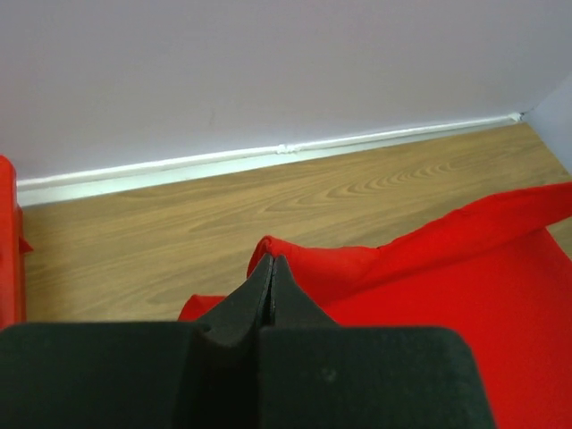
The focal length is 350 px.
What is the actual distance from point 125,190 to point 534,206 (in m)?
0.561

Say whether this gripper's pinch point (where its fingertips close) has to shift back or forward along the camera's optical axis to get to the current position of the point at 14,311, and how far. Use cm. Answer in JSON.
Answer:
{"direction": "forward", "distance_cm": 11.8}

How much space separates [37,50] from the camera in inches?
10.82

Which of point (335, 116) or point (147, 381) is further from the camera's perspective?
point (335, 116)

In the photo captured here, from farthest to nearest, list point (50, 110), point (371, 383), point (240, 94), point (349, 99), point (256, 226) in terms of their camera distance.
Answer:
point (349, 99), point (256, 226), point (240, 94), point (50, 110), point (371, 383)

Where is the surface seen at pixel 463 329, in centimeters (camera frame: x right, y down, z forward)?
(21.9, 13.8, 43.4)

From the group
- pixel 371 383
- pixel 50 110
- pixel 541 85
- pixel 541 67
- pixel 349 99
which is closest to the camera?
pixel 371 383

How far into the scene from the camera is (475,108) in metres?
0.632

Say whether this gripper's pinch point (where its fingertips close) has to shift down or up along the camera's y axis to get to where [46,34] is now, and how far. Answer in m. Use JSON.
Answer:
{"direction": "up", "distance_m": 0.161}

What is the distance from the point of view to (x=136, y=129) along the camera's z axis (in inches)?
15.15

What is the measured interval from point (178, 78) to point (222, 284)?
221 mm

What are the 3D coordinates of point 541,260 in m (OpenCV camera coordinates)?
(0.381, 0.063, 0.521)

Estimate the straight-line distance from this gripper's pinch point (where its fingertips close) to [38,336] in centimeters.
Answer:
11.7

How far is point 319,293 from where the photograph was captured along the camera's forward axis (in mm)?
386

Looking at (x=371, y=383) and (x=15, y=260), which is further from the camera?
(x=15, y=260)

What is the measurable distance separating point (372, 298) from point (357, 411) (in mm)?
414

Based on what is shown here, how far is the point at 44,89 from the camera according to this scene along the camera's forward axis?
1.001ft

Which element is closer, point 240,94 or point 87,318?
point 87,318

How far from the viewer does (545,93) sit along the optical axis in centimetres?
68.3

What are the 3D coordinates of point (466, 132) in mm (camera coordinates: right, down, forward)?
(327, -157, 635)

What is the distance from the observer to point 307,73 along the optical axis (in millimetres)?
404

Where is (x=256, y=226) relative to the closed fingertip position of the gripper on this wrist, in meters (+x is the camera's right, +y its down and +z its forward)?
(-0.033, -0.009, 0.288)

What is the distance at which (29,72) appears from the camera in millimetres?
288

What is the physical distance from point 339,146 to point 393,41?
168 mm

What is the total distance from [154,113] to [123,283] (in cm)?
18.4

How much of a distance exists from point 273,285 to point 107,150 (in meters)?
0.368

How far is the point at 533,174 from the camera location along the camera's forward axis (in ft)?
2.031
